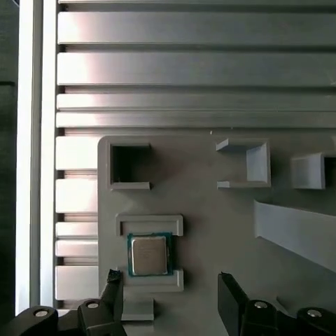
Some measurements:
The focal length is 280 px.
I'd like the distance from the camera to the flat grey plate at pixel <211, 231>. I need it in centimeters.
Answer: Around 25.1 centimeters.
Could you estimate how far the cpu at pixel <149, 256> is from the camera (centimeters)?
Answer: About 23.3 centimeters.
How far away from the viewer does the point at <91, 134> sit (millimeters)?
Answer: It's 259 millimeters away.
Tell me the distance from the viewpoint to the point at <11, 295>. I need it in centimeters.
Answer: Roughly 105.6 centimeters from the viewpoint.
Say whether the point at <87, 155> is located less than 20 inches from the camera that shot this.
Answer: Yep.
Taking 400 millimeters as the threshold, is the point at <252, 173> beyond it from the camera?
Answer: Nope.
